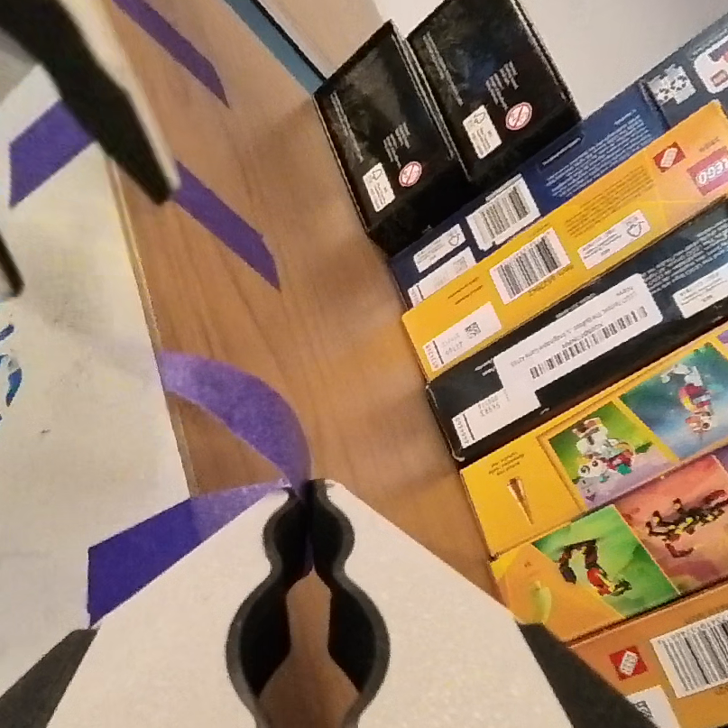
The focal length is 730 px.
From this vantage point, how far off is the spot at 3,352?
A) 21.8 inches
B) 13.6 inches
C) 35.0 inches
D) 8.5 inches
D) 8.5 inches
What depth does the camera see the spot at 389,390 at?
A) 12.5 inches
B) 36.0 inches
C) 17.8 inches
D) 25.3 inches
A) 12.5 inches
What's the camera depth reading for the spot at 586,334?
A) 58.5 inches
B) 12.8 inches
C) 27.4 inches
B) 12.8 inches
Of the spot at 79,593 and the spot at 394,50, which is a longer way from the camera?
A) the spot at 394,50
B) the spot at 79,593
A) the spot at 394,50
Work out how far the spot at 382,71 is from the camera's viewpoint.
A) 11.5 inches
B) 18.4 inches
B) 18.4 inches
